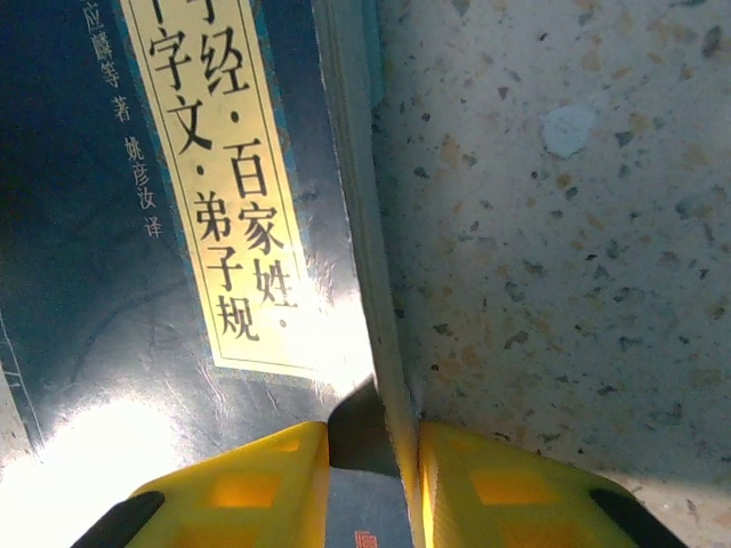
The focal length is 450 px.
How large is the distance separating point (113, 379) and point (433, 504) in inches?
3.57

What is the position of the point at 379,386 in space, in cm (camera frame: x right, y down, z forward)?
(0.2, 2.1, 8.6)

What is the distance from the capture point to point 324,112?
0.074 m

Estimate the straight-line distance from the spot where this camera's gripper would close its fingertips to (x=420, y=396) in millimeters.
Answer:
14

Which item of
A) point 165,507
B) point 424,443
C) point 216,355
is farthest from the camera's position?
point 216,355

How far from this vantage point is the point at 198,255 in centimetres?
9.4

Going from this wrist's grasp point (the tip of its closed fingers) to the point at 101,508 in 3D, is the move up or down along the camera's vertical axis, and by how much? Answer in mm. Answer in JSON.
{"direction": "down", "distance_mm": 39}

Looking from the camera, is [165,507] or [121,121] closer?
[165,507]

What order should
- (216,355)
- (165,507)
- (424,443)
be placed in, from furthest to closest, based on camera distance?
(216,355), (424,443), (165,507)

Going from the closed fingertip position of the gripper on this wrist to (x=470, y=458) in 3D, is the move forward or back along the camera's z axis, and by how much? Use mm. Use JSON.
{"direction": "back", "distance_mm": 20}

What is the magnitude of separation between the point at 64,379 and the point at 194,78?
0.316 feet

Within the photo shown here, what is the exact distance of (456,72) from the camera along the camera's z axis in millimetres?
73

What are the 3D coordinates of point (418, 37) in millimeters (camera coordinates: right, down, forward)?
(9, -40, 74)

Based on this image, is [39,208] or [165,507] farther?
[39,208]

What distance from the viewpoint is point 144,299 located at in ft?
0.342

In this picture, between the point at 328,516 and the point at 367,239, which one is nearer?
the point at 367,239

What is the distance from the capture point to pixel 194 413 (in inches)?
4.37

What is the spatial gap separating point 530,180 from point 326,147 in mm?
35

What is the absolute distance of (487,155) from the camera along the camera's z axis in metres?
0.075

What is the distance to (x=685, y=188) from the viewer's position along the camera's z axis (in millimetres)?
65

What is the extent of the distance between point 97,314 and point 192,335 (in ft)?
0.093

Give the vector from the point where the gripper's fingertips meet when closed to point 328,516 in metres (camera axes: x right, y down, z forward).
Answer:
(-0.011, 0.024, 0.017)

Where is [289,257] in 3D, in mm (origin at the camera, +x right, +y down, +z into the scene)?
(-15, -4, 87)

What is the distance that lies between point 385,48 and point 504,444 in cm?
7.2

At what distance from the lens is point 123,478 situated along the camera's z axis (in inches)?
5.13

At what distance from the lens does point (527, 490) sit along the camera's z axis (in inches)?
2.72

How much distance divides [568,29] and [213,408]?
0.105 meters
